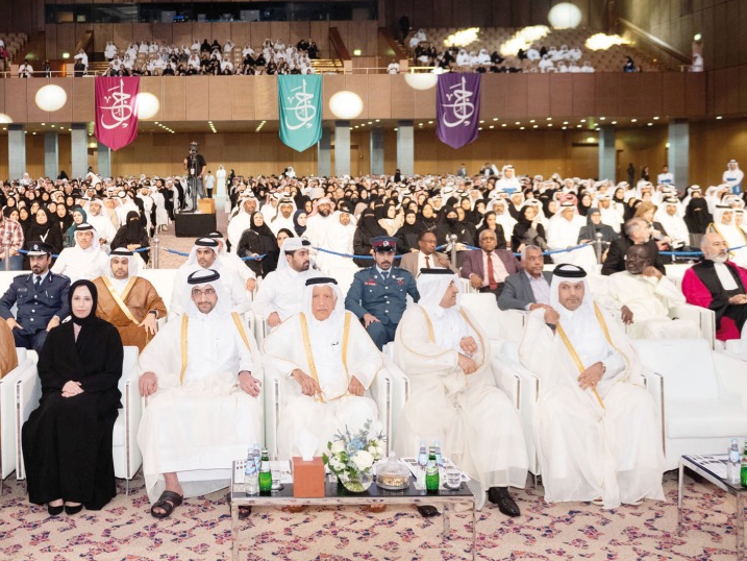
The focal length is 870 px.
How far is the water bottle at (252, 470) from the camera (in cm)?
368.4
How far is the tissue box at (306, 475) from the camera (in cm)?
352.1
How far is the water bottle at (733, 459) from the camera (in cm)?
371.9
